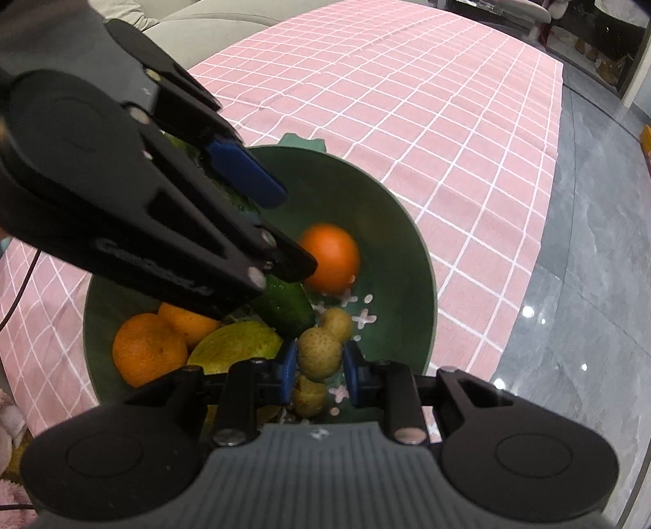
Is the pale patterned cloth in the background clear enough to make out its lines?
Yes, the lines on the cloth are clear enough to make out.
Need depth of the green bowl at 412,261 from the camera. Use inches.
5.5
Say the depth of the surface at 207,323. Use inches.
7.0
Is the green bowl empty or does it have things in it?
It has fruit in it
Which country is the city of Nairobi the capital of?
Nairobi is the capital of Kenya.
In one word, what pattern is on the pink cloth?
Grid
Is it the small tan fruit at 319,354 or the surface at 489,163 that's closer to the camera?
small tan fruit at 319,354
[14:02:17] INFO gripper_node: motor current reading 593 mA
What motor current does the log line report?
593 mA
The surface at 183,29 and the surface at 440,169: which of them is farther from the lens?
surface at 183,29
